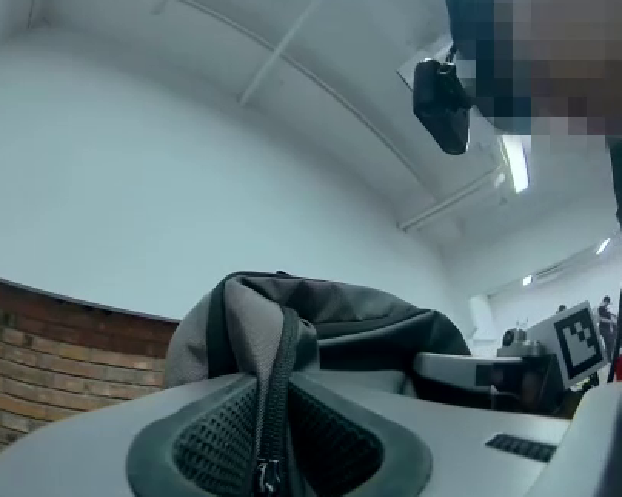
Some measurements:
Give me the range from the camera to the spot at pixel [356, 279]. Measure in m. Round it. Return JSON.
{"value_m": 1.64}
Which of the spot at pixel [317, 253] and the spot at pixel [74, 345] is at the front, depth-wise? Return JSON.
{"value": "spot at pixel [74, 345]"}
Distance of the spot at pixel [137, 94] from the lens (m)? Round it. Return JSON.
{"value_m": 0.89}
From the camera, how far is the spot at pixel [314, 197] (m)? Round it. Return JSON.
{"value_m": 1.64}
i need the depth for the spot at pixel [299, 425]
Measure in m. Round it. Return JSON.
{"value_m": 0.09}
Find the real distance, not the image one, between the spot at pixel [142, 65] and the spot at pixel [314, 197]. Measure in m. Round it. Return JSON.
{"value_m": 1.43}
